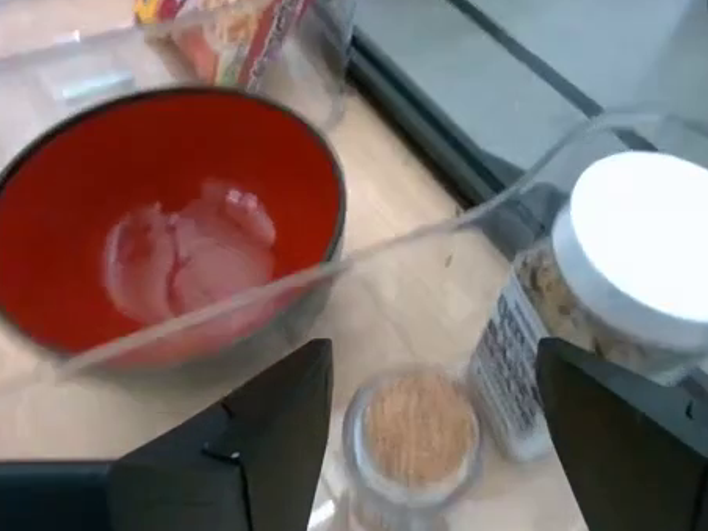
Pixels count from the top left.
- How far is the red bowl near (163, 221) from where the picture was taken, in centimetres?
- Maybe 20.1 cm.
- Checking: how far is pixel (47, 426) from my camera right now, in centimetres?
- Depth: 19.4 cm.
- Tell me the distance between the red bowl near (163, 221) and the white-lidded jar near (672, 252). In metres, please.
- It comes to 0.174 m.
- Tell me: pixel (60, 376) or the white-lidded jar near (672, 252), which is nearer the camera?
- The white-lidded jar near (672, 252) is nearer.
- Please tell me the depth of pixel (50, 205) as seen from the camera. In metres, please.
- Maybe 0.181 m.
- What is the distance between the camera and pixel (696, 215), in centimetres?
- 10.2 cm from the camera.
